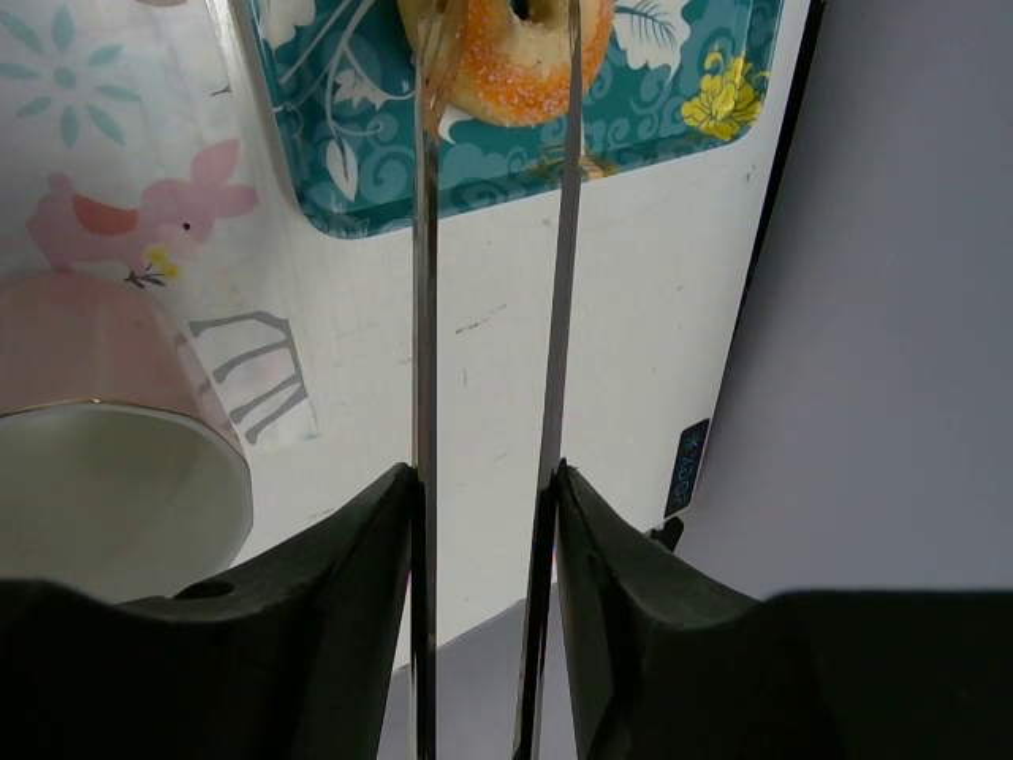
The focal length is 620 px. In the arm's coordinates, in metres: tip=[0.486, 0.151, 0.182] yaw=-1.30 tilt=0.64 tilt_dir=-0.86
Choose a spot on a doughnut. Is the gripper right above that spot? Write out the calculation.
Doughnut: pixel (512, 83)
Spot straight below the gripper: (278, 237)
Offset right in the picture ~ 0.089 m
Offset up in the picture ~ 0.056 m
Picture right, in the arm's axes = (cos(yaw), sin(yaw)) = (cos(-1.30), sin(-1.30)) = (0.267, -0.964)
Picture up, in the arm's axes = (-sin(yaw), cos(yaw)) = (0.964, 0.267)
Move = offset right * picture right + offset up * picture up = 0.089 * (0.267, -0.964) + 0.056 * (0.964, 0.267) = (0.078, -0.071) m
New position = tip + move = (0.486, 0.151) + (0.078, -0.071) = (0.564, 0.080) m
Length of the move = sqrt(0.078**2 + (-0.071)**2) = 0.105 m
Lined up (within 0.02 m)? 0.105 >= 0.02, so no
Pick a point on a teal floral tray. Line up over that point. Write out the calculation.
Teal floral tray: pixel (681, 86)
Spot straight below the gripper: (278, 237)
Offset right in the picture ~ 0.217 m
Offset up in the picture ~ 0.041 m
Picture right, in the arm's axes = (cos(yaw), sin(yaw)) = (cos(-1.30), sin(-1.30)) = (0.267, -0.964)
Picture up, in the arm's axes = (-sin(yaw), cos(yaw)) = (0.964, 0.267)
Move = offset right * picture right + offset up * picture up = 0.217 * (0.267, -0.964) + 0.041 * (0.964, 0.267) = (0.097, -0.198) m
New position = tip + move = (0.486, 0.151) + (0.097, -0.198) = (0.583, -0.047) m
Length of the move = sqrt(0.097**2 + (-0.198)**2) = 0.220 m
Lined up before the move (within 0.02 m)? 0.220 >= 0.02, so no
